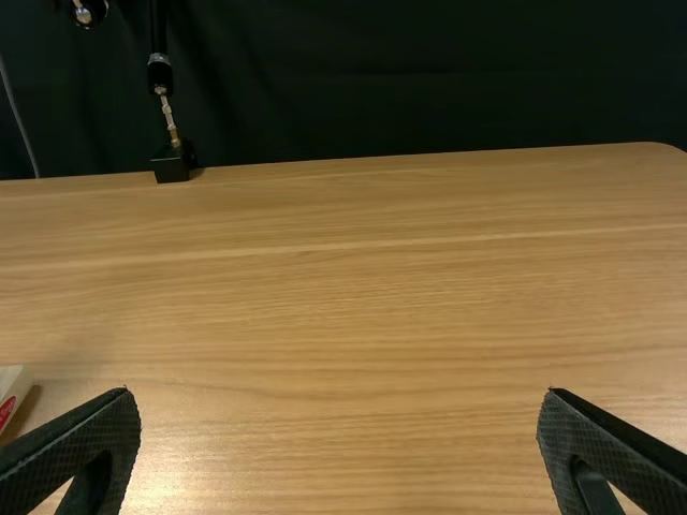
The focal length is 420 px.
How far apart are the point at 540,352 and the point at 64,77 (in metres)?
0.761

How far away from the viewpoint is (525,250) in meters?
0.394

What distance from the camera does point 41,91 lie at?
663 mm

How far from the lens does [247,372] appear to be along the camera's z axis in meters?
0.293

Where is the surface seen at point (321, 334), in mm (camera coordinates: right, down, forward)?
(-12, 57, 319)

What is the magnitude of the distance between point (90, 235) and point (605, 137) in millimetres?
769

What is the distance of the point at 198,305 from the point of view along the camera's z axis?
0.356 meters

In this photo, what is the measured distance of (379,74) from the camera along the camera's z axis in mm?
647

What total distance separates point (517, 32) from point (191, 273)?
0.571 meters

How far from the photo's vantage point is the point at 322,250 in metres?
0.413

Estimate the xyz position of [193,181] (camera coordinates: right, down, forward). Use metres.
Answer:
(-0.197, -0.107, 0.573)

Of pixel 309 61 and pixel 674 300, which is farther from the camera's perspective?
pixel 309 61

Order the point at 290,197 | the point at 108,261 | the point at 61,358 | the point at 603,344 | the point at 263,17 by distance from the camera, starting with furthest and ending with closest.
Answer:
1. the point at 263,17
2. the point at 290,197
3. the point at 108,261
4. the point at 61,358
5. the point at 603,344

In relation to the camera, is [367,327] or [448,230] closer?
[367,327]

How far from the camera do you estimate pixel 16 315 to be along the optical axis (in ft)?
1.180

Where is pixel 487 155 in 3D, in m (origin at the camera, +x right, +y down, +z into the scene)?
(0.213, -0.147, 0.586)

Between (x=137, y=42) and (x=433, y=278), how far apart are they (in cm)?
57.0

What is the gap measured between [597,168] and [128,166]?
728mm

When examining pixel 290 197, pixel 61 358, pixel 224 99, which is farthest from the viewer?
pixel 224 99

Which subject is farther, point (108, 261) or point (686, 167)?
point (686, 167)

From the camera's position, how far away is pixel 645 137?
2.203 ft

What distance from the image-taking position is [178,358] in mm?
307

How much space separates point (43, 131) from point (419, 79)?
2.069ft
